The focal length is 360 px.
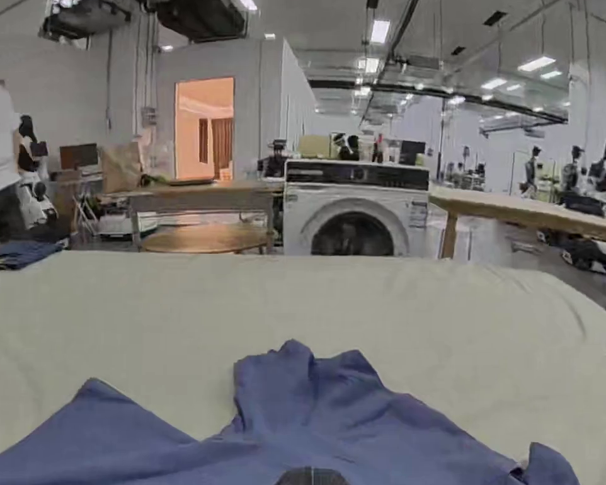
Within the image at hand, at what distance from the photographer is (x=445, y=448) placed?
29.3 cm

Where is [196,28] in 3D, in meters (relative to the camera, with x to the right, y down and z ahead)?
(-1.699, -3.580, 5.145)

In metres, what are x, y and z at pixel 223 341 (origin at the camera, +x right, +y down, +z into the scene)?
(-0.125, 0.152, 0.534)

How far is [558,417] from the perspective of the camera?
0.342 metres

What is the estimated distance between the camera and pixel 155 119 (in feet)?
20.199

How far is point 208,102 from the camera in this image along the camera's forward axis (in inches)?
256.60

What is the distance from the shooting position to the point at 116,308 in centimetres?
64.4

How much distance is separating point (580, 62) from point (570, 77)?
38.9cm

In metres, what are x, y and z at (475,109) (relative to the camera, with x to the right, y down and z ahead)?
(3.677, -3.062, 7.037)

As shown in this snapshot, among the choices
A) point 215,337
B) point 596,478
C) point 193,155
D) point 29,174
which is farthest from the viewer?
point 193,155

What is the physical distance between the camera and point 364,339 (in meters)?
0.548

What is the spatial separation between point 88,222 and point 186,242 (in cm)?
321.8

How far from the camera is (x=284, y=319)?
61.4 cm

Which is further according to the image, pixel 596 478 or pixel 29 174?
pixel 29 174

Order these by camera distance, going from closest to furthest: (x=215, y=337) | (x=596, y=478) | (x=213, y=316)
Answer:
(x=596, y=478) < (x=215, y=337) < (x=213, y=316)

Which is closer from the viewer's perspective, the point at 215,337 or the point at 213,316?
the point at 215,337

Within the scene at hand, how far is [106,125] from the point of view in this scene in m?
5.596

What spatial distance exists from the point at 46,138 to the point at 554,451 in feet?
20.202

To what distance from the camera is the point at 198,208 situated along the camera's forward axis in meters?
1.661

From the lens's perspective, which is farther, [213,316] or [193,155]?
[193,155]

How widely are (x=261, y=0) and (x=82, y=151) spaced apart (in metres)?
5.588

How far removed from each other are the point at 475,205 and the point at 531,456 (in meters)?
1.225

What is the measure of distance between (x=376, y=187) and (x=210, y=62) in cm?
583.0
